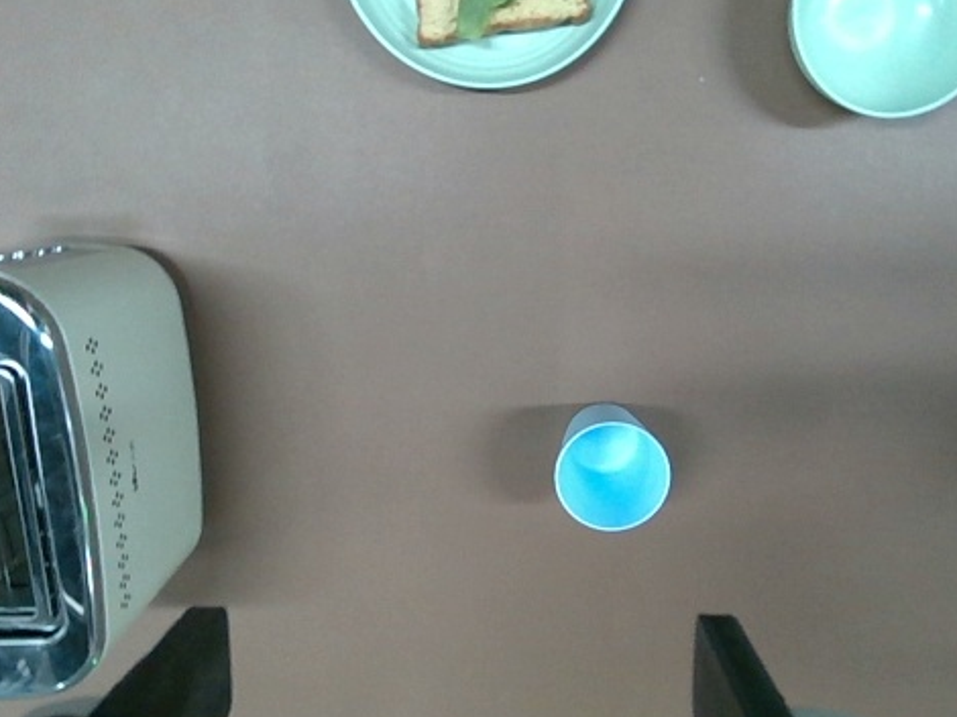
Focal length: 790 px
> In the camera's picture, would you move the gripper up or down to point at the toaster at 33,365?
up
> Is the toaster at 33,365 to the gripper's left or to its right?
left
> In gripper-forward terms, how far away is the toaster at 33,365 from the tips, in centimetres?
25.0 cm
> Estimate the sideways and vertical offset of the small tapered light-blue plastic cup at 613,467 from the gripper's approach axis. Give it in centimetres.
right by 8.4 cm and down by 5.5 cm
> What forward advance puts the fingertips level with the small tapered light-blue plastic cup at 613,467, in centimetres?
41.8 cm
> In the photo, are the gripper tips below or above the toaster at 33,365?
below
